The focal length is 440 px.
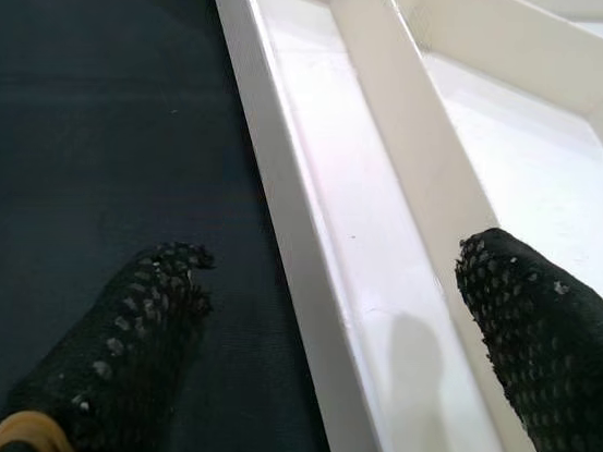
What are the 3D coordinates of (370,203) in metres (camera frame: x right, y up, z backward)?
(0.022, 0.007, -0.140)

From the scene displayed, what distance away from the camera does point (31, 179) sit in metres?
0.122

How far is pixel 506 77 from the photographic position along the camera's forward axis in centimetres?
22.1

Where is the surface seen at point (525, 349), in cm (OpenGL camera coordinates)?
(3.7, -2.1, -7.4)

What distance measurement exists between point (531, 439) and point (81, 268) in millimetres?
107

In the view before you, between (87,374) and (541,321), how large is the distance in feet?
0.224

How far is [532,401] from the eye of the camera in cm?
7.0

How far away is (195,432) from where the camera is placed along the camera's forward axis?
0.103 metres

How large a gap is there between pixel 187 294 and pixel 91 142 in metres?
0.073

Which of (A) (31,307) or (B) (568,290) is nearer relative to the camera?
(B) (568,290)

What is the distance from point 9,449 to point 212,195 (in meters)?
0.095

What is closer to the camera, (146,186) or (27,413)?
(27,413)

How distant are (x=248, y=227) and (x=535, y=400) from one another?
0.090 m

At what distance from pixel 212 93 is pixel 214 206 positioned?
4.7cm

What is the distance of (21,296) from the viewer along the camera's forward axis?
0.107 meters

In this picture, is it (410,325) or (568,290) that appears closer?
(568,290)

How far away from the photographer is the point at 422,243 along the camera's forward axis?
0.139 meters

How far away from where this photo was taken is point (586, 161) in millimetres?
217

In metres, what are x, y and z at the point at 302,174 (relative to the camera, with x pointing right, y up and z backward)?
(0.000, 0.011, -0.091)

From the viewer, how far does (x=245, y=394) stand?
112 millimetres

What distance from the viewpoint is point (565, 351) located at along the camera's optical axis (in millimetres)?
65
